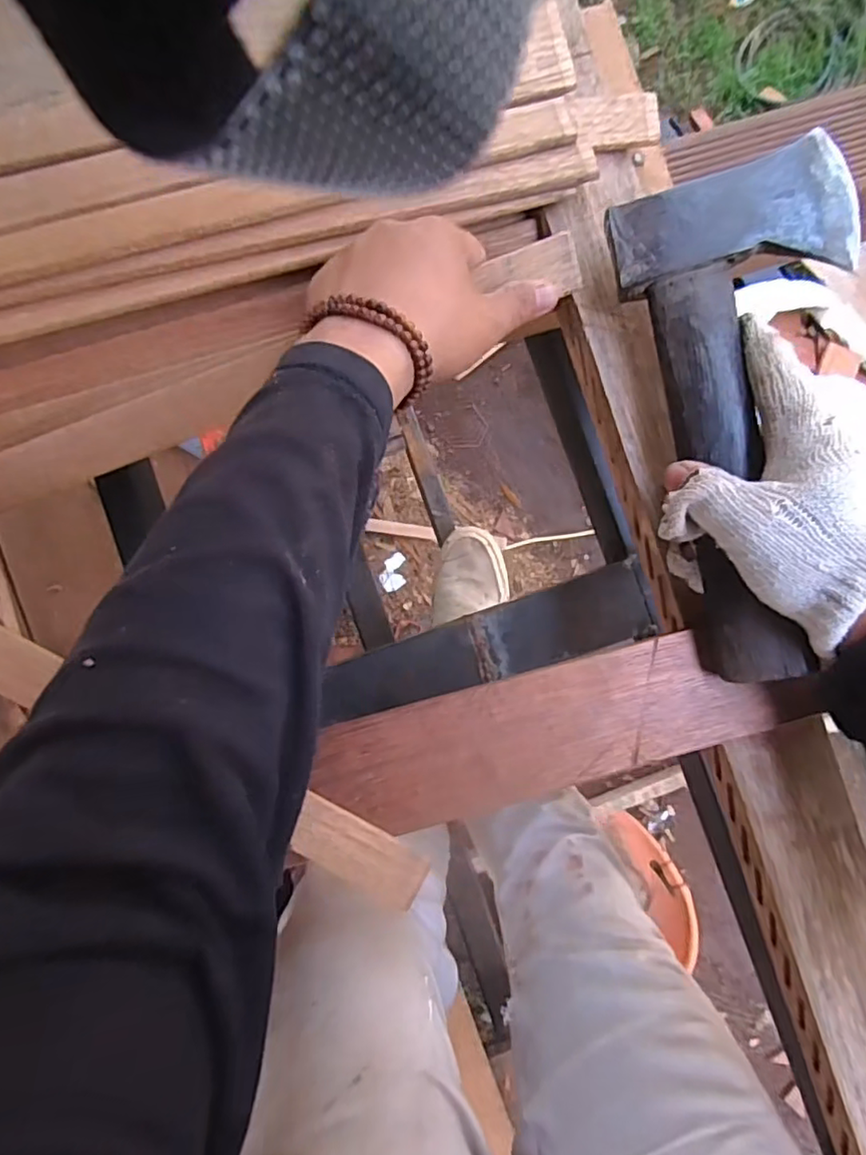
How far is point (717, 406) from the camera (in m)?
0.304
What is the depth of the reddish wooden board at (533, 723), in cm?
33.5
